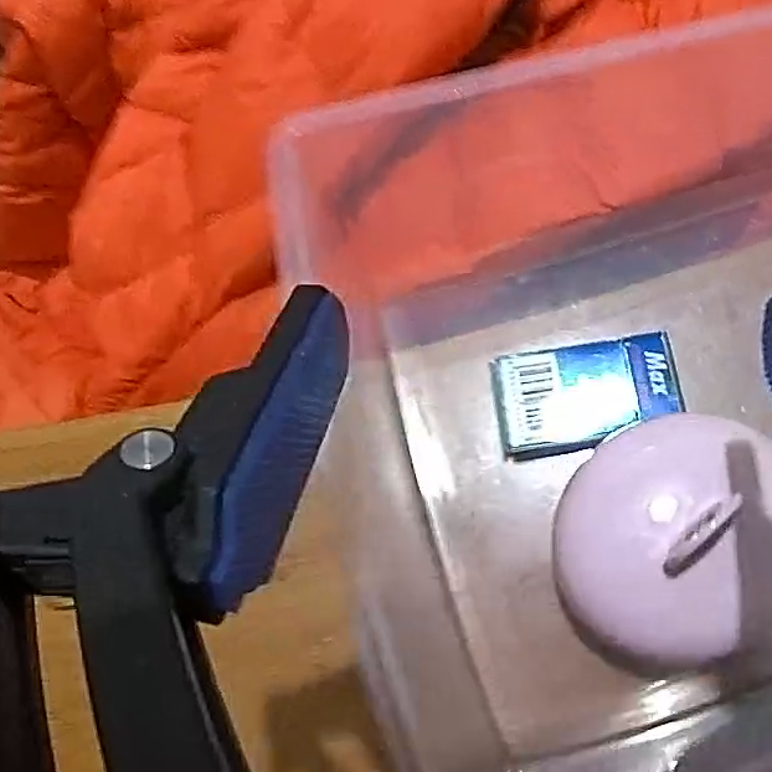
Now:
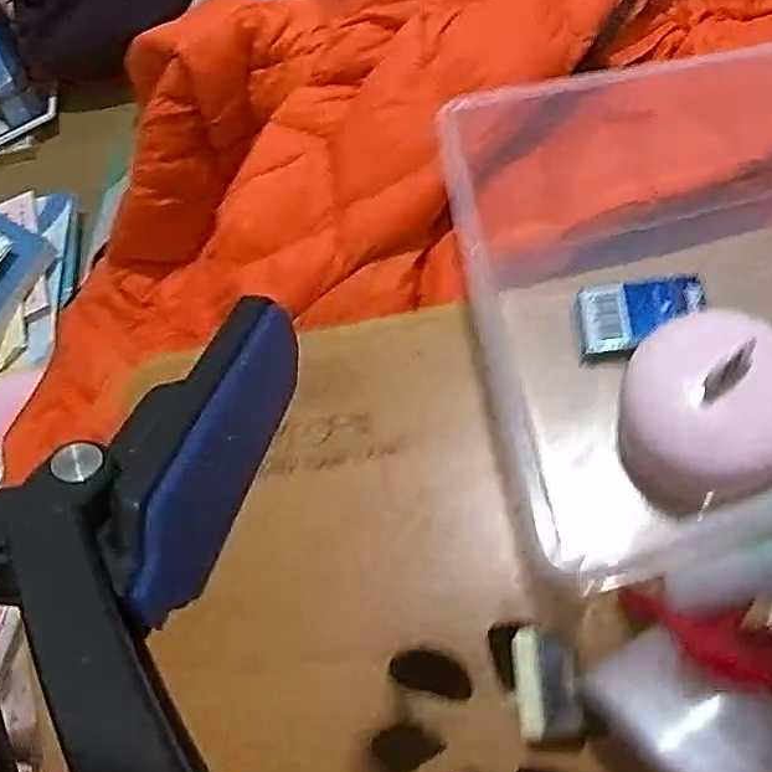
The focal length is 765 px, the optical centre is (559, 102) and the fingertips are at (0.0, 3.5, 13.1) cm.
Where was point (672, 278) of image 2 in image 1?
[627, 336]
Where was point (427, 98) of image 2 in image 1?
[295, 79]
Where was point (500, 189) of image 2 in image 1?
[384, 208]
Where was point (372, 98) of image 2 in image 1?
[236, 73]
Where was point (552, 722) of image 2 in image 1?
out of view
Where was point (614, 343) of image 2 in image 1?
[548, 435]
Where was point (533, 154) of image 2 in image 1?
[434, 150]
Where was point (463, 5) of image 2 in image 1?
out of view
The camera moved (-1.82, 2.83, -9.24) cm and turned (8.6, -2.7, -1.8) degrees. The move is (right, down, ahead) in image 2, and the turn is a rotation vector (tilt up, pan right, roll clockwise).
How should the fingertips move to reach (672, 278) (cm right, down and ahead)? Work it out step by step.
Match in image 1: (627, 336)
Lens distortion: small
Without the rotation = (627, 336) rotated by (-8.6, 2.7, 1.8) degrees = (659, 473)
Disparity in y = 473 − 278 = 195 px
Pixels from centre = 473 − 102 = 371 px
Depth = (focal length × move down − pixels from centre × move ahead) / disparity = (765 × 2.83 − 371 × (-9.24)) / 195 = (2164.95 − (-3428.04)) / 195 = 5592.99 / 195 = 28.7 cm
Right of the camera ≈ 4.3 cm
Down from the camera ≈ 6.8 cm
From the fingertips = (right, down, depth) − fingertips = (4.3, 6.8, 28.7) − (0.0, 3.5, 13.1) = (4.3, 3.3, 15.6) cm
Is that point where the fingertips would close? no
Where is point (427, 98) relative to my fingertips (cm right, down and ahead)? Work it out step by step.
Match in image 1: (295, 79)
Lens distortion: too large to triangulate
Depth ≈ 35.1 cm
Right of the camera = (x − centre x) × depth / focal length = (427 − 559) × 35.1 / 765 = -6.1 cm
Down from the camera = (y − centre y) × depth / focal length = (98 − 102) × 35.1 / 765 = -0.2 cm
From the fingertips = (right, down, depth) − fingertips = (-6.1, -0.2, 35.1) − (0.0, 3.5, 13.1) = (-6.1, -3.7, 22.0) cm
Is that point where the fingertips would close? no
